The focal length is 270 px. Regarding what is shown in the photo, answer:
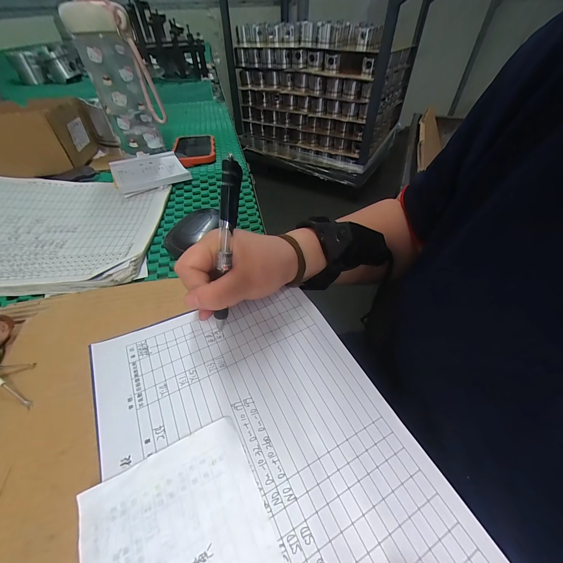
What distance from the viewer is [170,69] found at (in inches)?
52.98

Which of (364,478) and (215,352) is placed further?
(215,352)

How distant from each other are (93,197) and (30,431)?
1.071ft

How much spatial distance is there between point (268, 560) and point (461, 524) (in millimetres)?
111

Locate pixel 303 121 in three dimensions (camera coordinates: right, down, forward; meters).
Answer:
(0.183, -1.329, 2.198)

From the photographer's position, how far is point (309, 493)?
0.526 ft

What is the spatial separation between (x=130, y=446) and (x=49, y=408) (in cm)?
8.2

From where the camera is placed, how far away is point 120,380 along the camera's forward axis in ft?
0.679

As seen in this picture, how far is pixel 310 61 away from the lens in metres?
2.129

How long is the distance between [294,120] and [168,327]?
247.2 centimetres

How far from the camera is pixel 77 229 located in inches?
13.87

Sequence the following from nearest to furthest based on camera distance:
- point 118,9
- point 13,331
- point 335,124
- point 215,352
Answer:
point 215,352, point 13,331, point 118,9, point 335,124

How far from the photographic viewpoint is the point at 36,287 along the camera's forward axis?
0.285 m

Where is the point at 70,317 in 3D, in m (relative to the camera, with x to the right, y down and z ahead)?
(-0.205, 0.035, 0.258)

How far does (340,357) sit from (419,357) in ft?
0.249

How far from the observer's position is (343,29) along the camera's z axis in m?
2.105

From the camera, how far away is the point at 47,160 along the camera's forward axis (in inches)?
17.58

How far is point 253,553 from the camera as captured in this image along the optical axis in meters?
0.144

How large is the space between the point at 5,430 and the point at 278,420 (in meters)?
0.199

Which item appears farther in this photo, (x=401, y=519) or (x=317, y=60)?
(x=317, y=60)

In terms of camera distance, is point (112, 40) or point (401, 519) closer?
point (401, 519)

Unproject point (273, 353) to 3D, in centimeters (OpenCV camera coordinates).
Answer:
(-0.7, 6.0, 22.0)

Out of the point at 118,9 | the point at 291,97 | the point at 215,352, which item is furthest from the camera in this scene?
the point at 291,97
